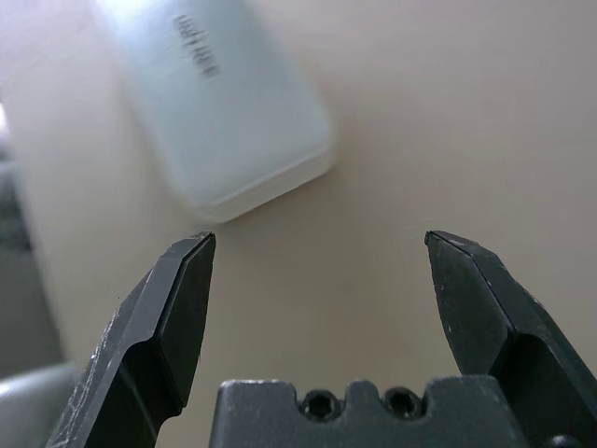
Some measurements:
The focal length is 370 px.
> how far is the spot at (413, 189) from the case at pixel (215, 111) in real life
About 11.9cm, straight-line.
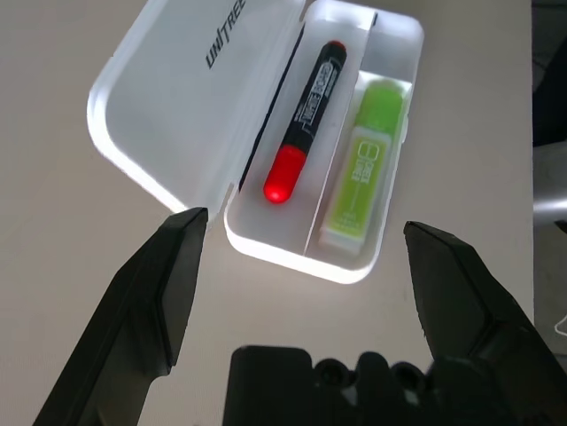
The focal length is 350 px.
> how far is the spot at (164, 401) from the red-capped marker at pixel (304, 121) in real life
About 16.7cm, straight-line.
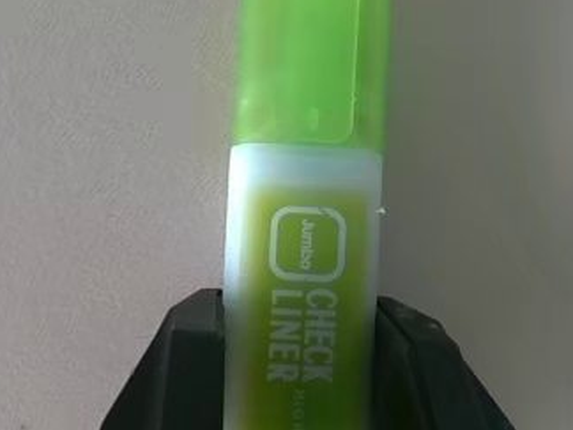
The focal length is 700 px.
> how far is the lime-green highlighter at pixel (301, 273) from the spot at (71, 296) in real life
About 4.1cm, straight-line.
